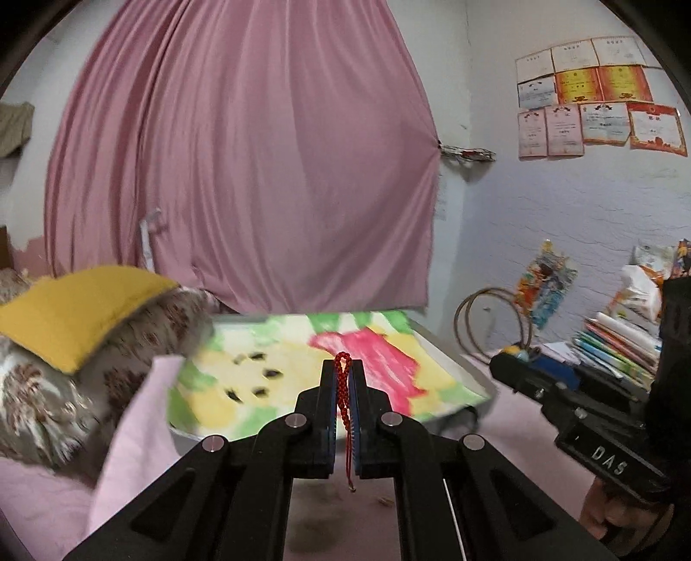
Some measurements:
Along the camera's viewing axis, the point at x=322, y=73 is 38.3 inches out.
Along the camera's viewing axis, the point at x=293, y=306 is 55.2 inches out.
Along the camera's viewing axis, the point at x=392, y=449 is 2.6 inches out.
Along the camera's viewing axis, the point at x=163, y=388 is 9.7 inches out.
Along the camera's viewing axis, the point at x=206, y=278 is 49.3 inches out.
